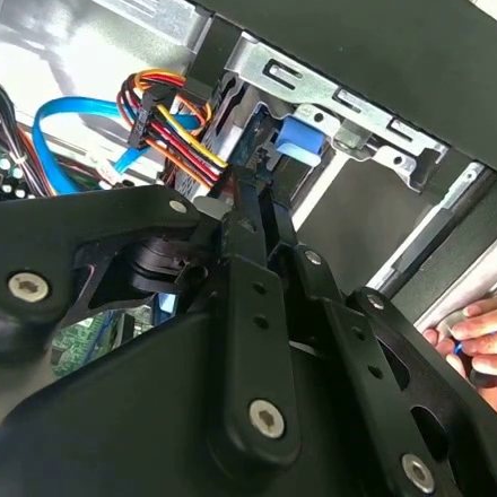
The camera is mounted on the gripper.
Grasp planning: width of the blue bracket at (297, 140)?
about 1.7 centimetres

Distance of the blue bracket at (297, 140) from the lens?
about 16.1 centimetres

